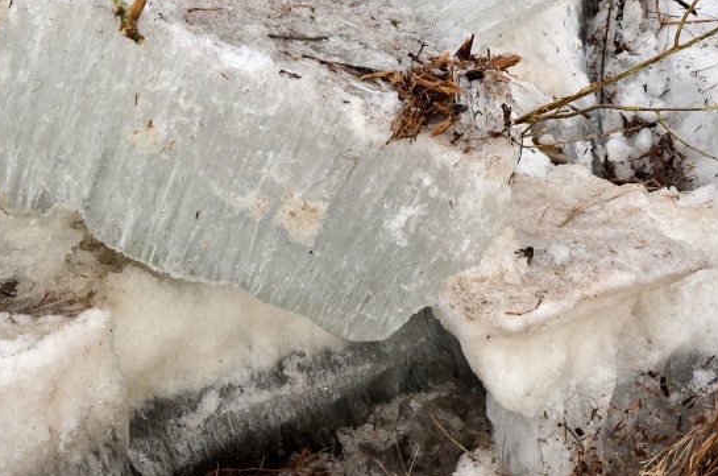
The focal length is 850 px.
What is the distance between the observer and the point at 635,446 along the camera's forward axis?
8.30 ft

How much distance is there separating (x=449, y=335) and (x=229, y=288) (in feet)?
2.38

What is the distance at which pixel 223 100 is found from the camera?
192 centimetres

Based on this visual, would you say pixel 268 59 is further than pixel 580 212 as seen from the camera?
No

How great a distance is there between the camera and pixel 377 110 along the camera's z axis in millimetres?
1987

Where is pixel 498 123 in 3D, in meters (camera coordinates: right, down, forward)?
(0.35, -0.29, 2.14)

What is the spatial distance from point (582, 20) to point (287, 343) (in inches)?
73.1

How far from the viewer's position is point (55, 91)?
1.93 m

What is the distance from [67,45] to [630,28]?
2338 mm

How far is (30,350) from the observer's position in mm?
2002

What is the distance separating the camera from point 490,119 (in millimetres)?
2120

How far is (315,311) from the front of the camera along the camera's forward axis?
7.12 ft

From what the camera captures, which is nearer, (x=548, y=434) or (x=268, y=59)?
(x=268, y=59)

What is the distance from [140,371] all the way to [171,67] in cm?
93

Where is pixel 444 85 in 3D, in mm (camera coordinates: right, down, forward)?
(202, -361, 2013)

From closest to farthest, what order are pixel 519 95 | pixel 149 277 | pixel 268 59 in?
pixel 268 59
pixel 149 277
pixel 519 95

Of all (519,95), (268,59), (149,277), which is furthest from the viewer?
(519,95)

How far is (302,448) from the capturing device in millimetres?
2625

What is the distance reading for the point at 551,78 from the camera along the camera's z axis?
298 centimetres

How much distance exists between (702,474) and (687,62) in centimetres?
157

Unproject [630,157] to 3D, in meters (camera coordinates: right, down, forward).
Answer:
(1.00, -0.30, 3.19)

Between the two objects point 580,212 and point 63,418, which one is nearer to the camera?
point 63,418

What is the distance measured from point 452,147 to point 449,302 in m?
0.42
